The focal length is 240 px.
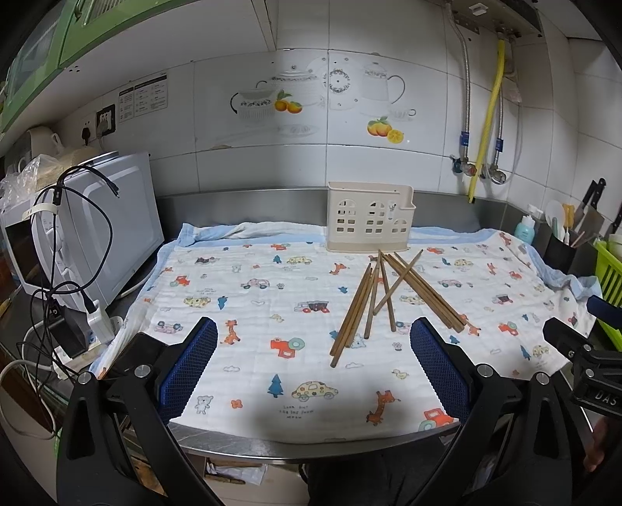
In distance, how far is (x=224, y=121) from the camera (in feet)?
1.605

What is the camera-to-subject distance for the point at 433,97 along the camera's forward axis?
48.2cm

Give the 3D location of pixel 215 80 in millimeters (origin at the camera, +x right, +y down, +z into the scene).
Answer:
(-236, -413, 432)

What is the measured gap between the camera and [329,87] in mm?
471

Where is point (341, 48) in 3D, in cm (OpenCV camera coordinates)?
(6.8, -48.8, 41.8)

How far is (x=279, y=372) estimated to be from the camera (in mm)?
264

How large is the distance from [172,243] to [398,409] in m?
0.587

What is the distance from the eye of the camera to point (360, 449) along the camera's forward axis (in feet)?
0.582

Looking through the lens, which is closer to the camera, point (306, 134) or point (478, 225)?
point (306, 134)

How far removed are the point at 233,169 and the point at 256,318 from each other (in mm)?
388

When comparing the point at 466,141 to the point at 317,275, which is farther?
the point at 466,141

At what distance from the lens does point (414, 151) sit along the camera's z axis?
55.9 cm

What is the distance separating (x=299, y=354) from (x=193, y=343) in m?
0.230

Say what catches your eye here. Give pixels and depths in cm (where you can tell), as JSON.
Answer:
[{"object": "white microwave", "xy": [105, 230]}, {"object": "metal counter", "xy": [240, 442], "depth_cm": 17.8}]

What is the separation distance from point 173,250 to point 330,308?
407 mm

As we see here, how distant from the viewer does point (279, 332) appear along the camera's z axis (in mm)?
321

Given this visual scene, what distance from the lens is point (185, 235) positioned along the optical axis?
558mm

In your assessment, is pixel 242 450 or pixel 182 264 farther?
pixel 182 264
